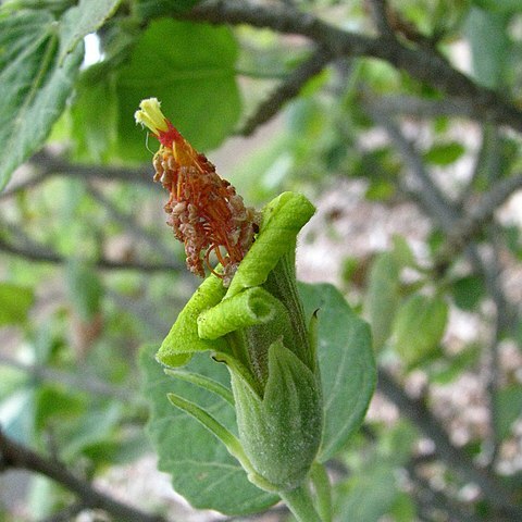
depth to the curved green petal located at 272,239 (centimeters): 13.8
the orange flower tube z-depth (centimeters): 14.8
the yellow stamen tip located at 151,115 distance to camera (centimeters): 14.7
